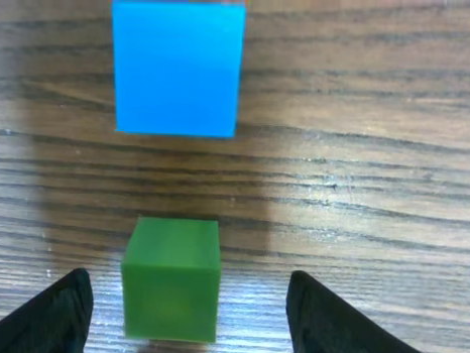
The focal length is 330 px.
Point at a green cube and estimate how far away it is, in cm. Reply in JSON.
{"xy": [171, 265], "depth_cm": 8.4}
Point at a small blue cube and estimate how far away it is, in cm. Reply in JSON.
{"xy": [179, 38], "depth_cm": 6.4}
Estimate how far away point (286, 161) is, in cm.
10.0
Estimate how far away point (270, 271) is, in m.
0.114
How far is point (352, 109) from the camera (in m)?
0.094
